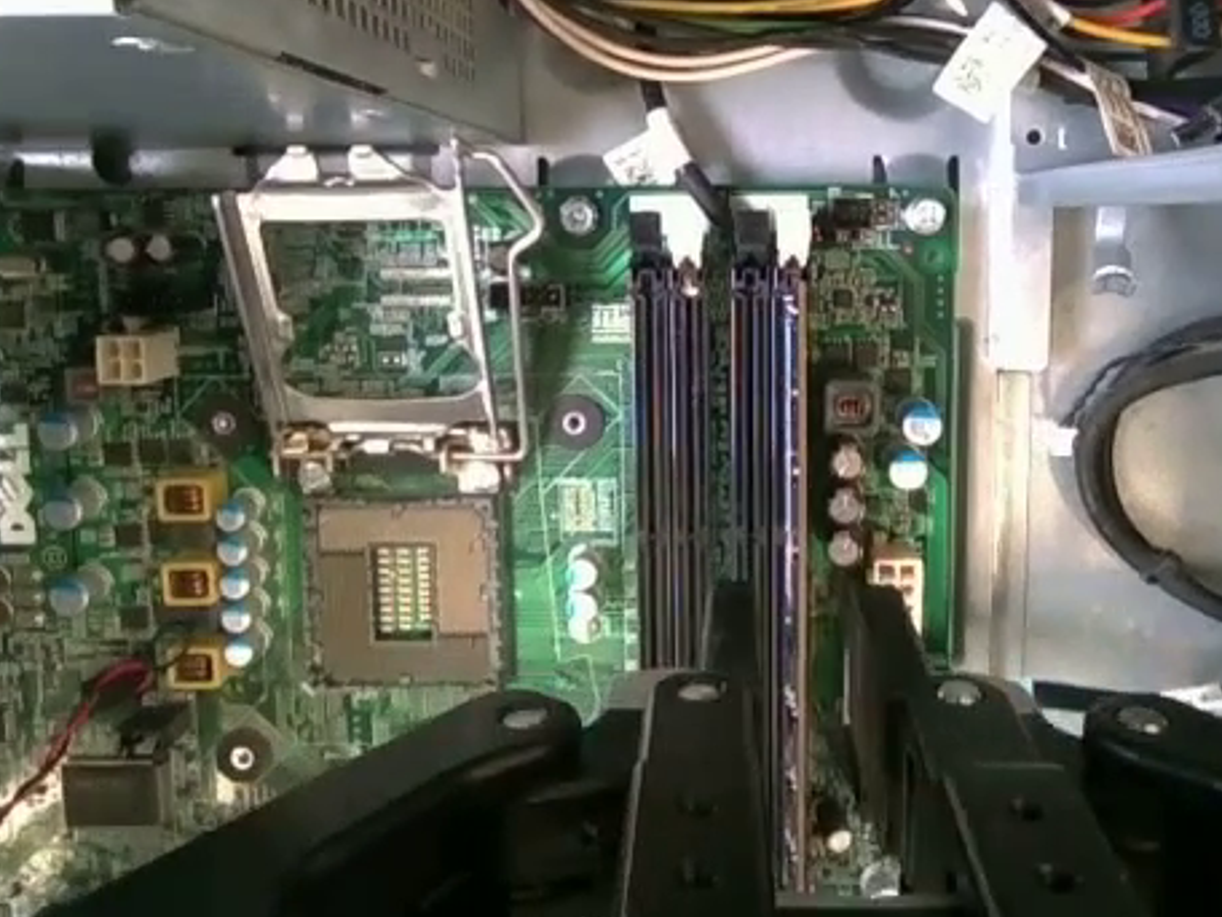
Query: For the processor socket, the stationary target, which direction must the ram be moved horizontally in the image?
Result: left
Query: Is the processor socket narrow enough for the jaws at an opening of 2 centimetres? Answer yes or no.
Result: no
